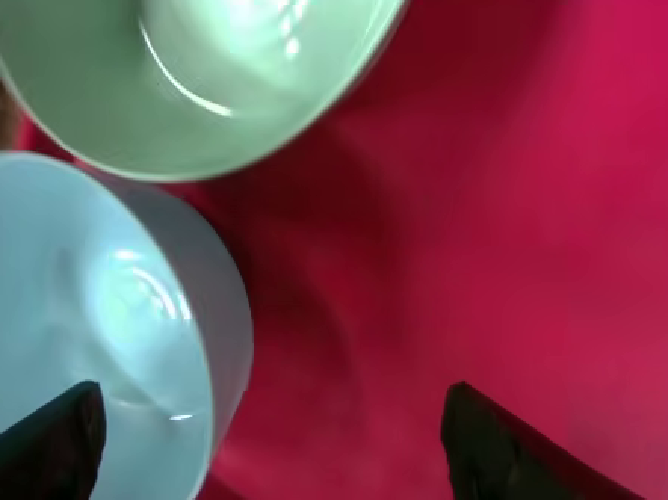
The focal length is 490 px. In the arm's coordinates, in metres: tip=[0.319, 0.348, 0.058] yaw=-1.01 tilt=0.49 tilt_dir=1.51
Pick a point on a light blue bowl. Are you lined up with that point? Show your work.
Light blue bowl: pixel (53, 319)
Where the gripper would land: (349, 318)
Gap right in the picture ≈ -0.110 m
Gap up in the picture ≈ -0.014 m
Picture right, in the arm's axes = (cos(yaw), sin(yaw)) = (cos(-1.01), sin(-1.01)) = (0.532, -0.847)
Picture up, in the arm's axes = (-sin(yaw), cos(yaw)) = (0.847, 0.532)
Move = gap right × picture right + gap up × picture up = -0.110 × (0.532, -0.847) + (-0.014) × (0.847, 0.532) = (-0.070, 0.086) m
Goal = tip + move = (0.319, 0.348) + (-0.070, 0.086) = (0.249, 0.434) m
Length of the move = √((-0.070)² + 0.086²) = 0.111 m
Lined up (within 0.02 m)? 0.111 ≥ 0.02, so no
